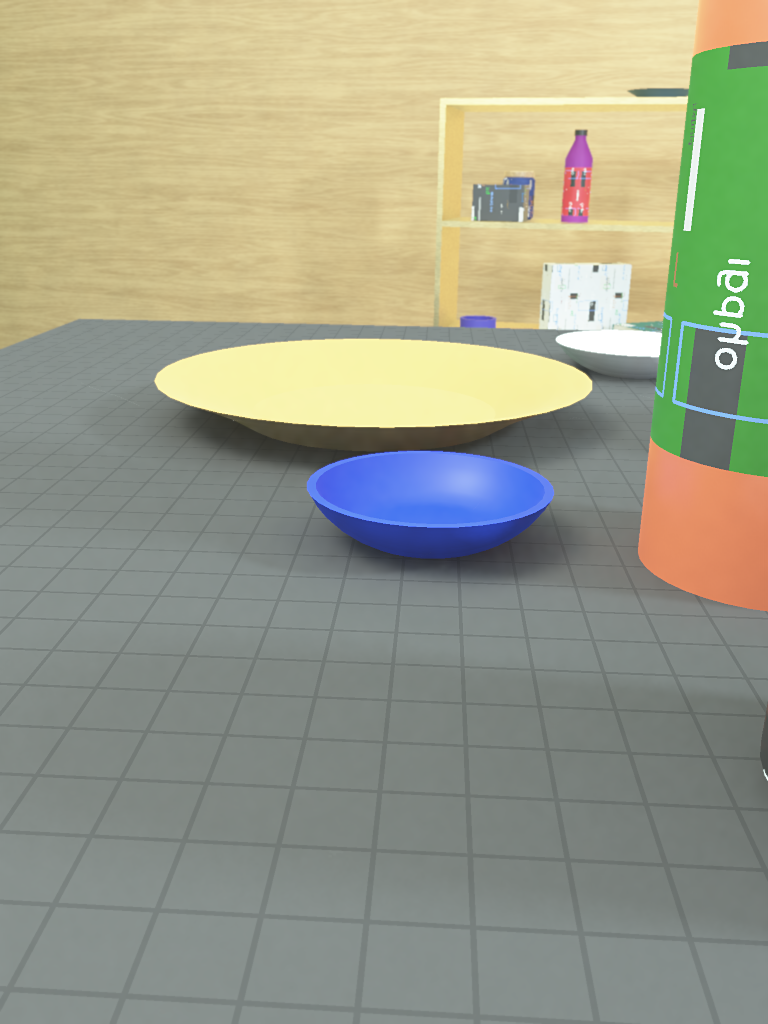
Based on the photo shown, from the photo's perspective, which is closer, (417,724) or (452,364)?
(417,724)

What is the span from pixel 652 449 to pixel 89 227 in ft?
10.755

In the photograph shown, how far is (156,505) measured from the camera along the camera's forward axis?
0.353 m

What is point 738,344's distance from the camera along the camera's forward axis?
10.09 inches

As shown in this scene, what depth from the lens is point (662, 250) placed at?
110.60 inches

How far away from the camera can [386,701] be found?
0.224m

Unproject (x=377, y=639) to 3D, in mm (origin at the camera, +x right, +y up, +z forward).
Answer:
(-2, -34, 253)

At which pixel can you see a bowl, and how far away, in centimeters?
(618, 345), 64.6 centimeters

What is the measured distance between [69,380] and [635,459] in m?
0.337

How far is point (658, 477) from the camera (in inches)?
11.48

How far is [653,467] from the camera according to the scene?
0.296 m

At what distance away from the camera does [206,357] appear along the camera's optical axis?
0.523 m

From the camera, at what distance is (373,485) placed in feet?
1.136

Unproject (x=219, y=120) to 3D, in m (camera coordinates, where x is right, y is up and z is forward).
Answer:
(-0.525, 1.248, 3.009)

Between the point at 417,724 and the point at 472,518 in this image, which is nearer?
the point at 417,724

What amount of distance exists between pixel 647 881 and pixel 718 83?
20.0 cm

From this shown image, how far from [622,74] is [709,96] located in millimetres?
2750
